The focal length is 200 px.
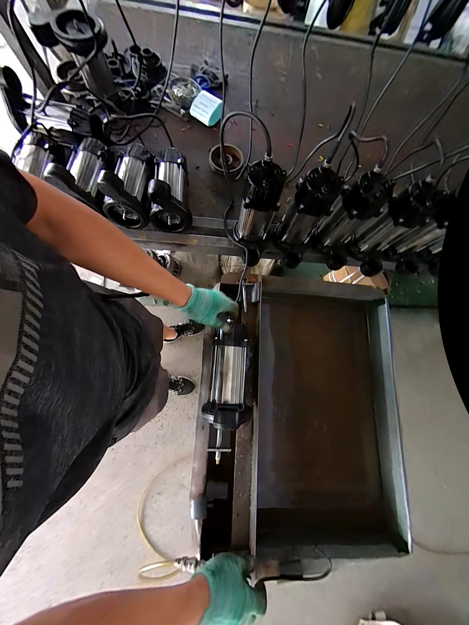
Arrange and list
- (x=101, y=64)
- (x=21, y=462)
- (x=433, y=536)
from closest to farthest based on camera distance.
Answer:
1. (x=21, y=462)
2. (x=101, y=64)
3. (x=433, y=536)

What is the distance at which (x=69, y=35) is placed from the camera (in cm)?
54.8

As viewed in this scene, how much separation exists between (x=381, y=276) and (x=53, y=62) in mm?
2187

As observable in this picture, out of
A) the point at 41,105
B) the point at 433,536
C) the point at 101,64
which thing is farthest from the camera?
the point at 433,536

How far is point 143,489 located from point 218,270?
4.443 feet

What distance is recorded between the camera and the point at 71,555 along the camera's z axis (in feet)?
3.345

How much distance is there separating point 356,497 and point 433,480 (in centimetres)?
111.8

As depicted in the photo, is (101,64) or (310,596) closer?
(101,64)

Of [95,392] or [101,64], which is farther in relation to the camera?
[101,64]

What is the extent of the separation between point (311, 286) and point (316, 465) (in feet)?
1.999

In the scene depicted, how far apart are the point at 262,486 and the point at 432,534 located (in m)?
1.344

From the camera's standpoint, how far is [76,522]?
3.484 feet

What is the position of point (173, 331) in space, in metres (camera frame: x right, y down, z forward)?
(-0.364, 0.111, 1.223)

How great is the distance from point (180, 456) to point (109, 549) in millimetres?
531

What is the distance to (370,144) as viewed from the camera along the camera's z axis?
0.798m

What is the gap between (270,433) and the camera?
25.20 inches

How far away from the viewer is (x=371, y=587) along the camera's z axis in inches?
39.95

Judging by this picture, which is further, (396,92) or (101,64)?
(396,92)

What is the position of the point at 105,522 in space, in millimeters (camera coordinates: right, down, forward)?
(-684, 1114, 1084)

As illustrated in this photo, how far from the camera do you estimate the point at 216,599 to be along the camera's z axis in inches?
12.68

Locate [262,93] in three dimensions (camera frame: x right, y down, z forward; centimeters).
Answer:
(11.9, -93.1, 86.8)

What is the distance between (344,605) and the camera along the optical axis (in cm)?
99.6

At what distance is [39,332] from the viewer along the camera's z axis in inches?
7.56
